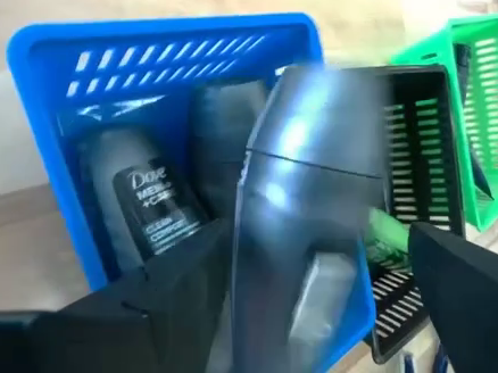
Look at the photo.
Compute the depth of the blue basket near <46, 72> in camera coordinates. Give it in inches. Number only.
4.2
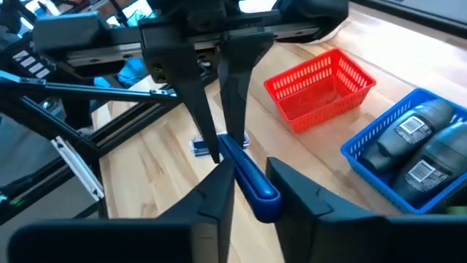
Compute the depth of the blue basket near <357, 149> in camera coordinates. Give it in inches. Number only.
13.4
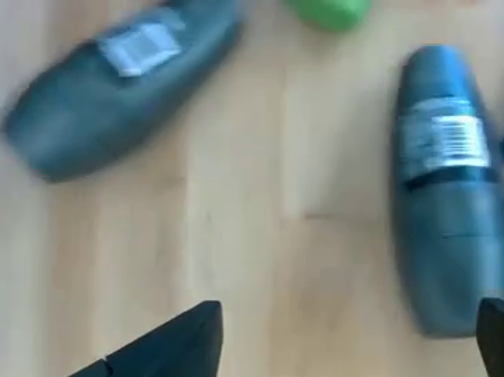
Compute the depth of the grey oval bottle near <453, 187> in camera coordinates. Give it in inches. Number only.
6.1
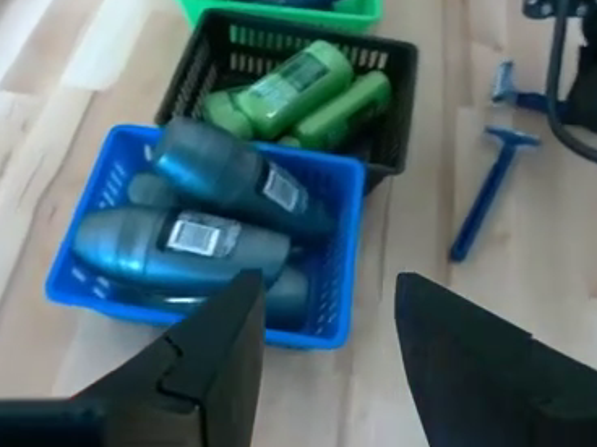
Compute the depth of the blue basket near <65, 282> in camera coordinates. Give it in inches. Number only.
10.6
